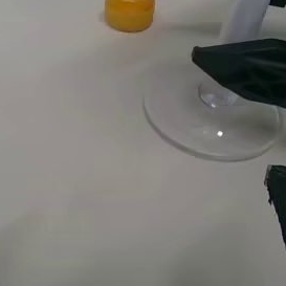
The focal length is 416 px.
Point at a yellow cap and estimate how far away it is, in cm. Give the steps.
Location: (129, 10)
Endpoints: (104, 12), (154, 12)
Apparent size = 154 - 104 = 50 px
True size ~ 2.9 cm
Depth = focal length * true size / apparent size = 416 * 2.9 / 50 = 24.1 cm
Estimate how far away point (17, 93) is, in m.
0.208
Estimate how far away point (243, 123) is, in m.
0.204
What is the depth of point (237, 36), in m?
0.172
